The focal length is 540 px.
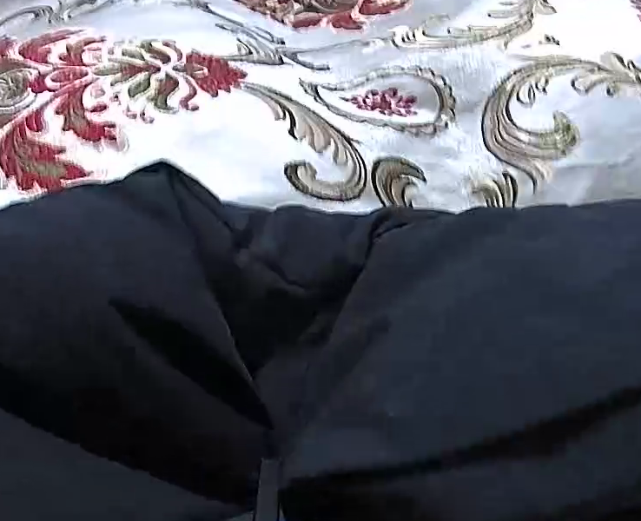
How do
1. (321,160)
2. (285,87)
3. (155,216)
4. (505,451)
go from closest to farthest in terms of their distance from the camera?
(505,451), (155,216), (321,160), (285,87)

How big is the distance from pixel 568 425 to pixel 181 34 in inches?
10.19

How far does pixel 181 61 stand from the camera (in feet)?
0.770

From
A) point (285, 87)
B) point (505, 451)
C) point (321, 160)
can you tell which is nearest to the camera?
point (505, 451)

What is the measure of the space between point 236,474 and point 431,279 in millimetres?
66

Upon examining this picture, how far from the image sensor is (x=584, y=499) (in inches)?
3.38

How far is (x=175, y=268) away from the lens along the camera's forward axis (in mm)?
124

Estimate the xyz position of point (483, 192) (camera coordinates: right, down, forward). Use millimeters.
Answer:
(73, -32, 232)

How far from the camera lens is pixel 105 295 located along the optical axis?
0.111 m

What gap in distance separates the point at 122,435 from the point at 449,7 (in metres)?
0.331

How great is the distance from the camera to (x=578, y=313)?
11.0cm

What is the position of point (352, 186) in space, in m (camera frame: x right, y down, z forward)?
(0.013, -0.030, 0.210)

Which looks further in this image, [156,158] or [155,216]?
[156,158]

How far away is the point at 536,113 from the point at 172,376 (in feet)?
0.708

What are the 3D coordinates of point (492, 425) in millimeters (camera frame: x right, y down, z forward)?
(34, 31, 97)

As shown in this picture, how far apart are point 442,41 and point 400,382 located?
251 mm

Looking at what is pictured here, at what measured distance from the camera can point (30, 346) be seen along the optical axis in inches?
4.04

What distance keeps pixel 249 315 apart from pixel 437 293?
0.048 metres

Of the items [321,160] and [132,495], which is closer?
[132,495]

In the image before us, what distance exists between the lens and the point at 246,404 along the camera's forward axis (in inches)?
4.86

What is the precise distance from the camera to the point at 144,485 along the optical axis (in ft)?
0.337

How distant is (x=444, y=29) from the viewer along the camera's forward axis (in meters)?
0.303

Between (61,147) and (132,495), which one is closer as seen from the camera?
(132,495)
